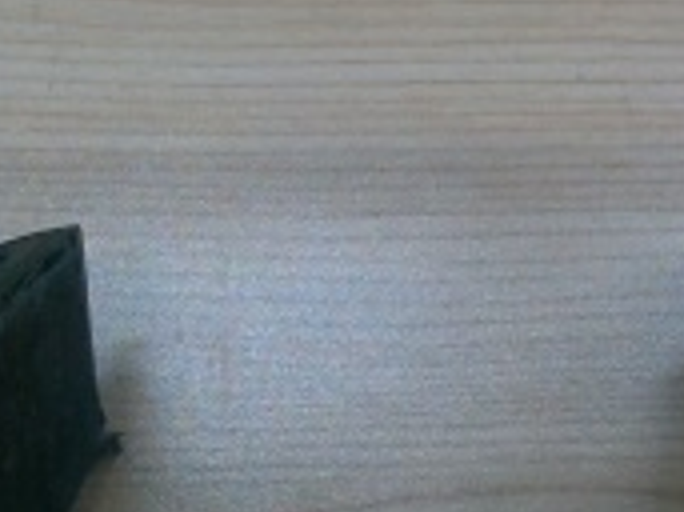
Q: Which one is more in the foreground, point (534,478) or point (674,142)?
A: point (534,478)
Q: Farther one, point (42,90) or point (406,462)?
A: point (42,90)
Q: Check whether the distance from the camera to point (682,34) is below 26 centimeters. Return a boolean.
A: true
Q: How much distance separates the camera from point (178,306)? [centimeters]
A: about 11.5 centimeters
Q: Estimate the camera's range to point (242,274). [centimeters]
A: about 11.7 centimeters
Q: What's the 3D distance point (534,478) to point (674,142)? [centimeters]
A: about 5.4 centimeters
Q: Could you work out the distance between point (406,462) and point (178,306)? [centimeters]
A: about 3.6 centimeters
